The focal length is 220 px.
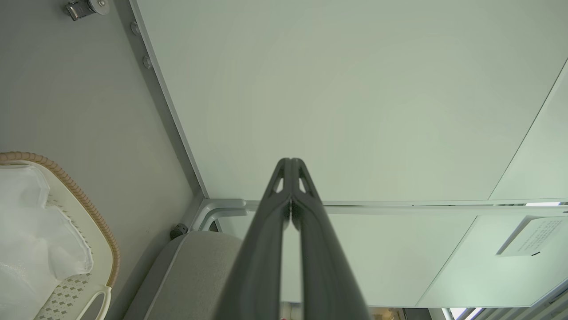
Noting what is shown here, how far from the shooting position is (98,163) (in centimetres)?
50.9

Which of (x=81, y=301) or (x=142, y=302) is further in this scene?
(x=142, y=302)

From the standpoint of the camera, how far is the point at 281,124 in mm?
694

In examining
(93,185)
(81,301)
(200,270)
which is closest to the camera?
(81,301)

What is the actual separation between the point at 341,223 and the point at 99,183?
867 mm

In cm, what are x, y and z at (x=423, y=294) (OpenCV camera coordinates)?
(83.2, 86.4, 127.2)

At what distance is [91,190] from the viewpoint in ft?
1.61

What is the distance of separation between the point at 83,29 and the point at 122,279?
0.64 m

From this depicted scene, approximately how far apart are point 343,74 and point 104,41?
24.25 inches

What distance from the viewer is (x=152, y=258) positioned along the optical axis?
691 mm

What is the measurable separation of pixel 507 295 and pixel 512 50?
1549mm

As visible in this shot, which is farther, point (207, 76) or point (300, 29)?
point (207, 76)

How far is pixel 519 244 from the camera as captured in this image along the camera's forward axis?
3.014ft

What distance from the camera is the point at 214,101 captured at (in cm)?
66.4

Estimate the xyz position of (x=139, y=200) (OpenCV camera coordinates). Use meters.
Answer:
(-0.440, 0.144, 0.639)

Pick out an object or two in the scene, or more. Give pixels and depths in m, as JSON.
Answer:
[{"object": "basket", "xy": [95, 222], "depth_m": 0.361}]

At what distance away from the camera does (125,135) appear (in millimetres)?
589

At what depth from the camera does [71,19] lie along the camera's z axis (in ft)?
1.43
